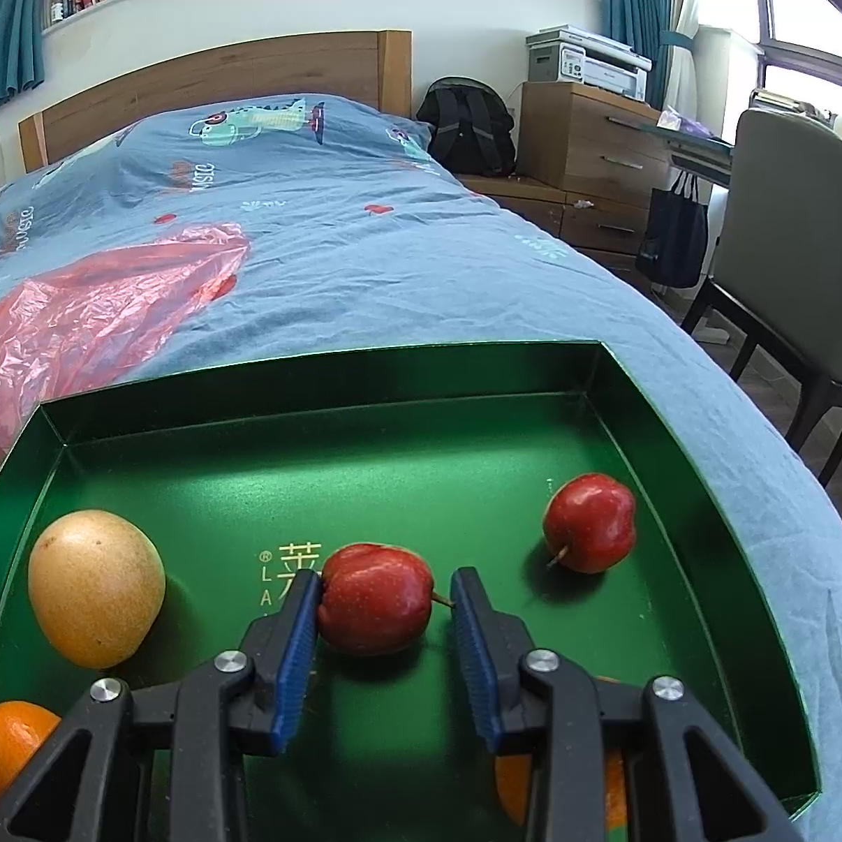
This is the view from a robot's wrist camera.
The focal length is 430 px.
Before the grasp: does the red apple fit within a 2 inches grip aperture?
Yes
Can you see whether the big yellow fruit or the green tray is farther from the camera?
The green tray
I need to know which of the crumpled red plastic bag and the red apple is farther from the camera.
The crumpled red plastic bag
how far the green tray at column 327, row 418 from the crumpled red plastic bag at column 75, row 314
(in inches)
Approx. 11.6 inches
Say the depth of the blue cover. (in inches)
Approx. 16.4 inches
